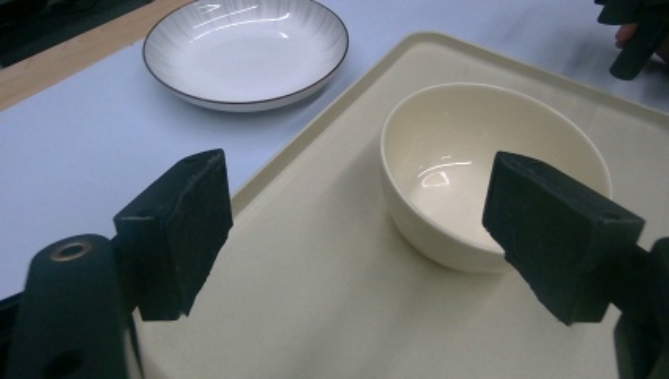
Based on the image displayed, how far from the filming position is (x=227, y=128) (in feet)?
0.933

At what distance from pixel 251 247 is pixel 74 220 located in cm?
12.4

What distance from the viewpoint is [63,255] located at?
6.4 cm

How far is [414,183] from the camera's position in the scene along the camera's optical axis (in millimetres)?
250

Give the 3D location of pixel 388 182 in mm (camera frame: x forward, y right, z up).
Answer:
(174, 28, 4)

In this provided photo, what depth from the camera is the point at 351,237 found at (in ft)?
0.741

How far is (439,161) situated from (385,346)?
0.132 m

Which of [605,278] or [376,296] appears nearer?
[605,278]

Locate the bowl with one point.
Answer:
(489,166)

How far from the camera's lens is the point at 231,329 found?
19.0 cm

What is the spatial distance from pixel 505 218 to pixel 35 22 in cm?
223.6

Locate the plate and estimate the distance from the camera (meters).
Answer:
(245, 51), 0.342 meters

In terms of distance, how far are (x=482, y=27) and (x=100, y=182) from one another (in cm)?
40.8

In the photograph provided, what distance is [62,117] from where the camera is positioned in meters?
0.289

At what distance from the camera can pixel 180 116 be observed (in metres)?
0.293

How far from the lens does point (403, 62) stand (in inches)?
13.39

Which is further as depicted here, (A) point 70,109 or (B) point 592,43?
(B) point 592,43

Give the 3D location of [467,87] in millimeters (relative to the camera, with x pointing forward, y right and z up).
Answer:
(219, 86, 66)

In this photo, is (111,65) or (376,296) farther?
(111,65)
